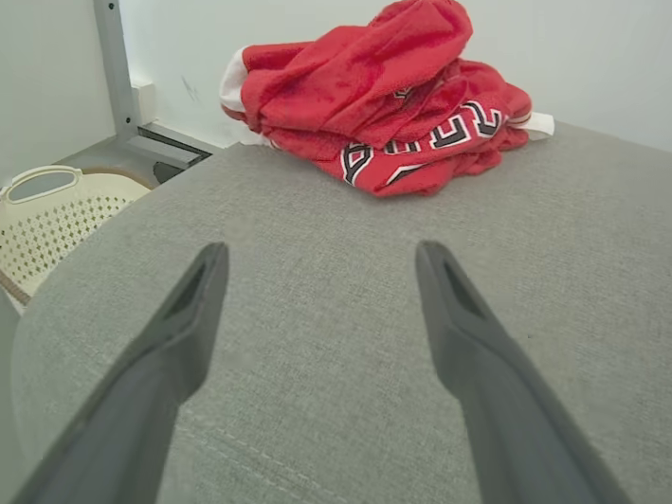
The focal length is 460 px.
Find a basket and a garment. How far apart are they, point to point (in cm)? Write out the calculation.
Basket: pixel (51, 215), depth ≈ 71.4 cm
Garment: pixel (387, 96), depth ≈ 32.7 cm
Gap in the image plane ≈ 46.9 cm
Depth gap = 71.4 - 32.7 = 38.7 cm
Total distance = √(gap in the image plane² + depth gap²) = √(46.9² + 38.7²) = 60.8 cm
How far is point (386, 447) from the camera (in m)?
0.208
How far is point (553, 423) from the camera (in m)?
0.065
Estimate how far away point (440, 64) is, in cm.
31.9
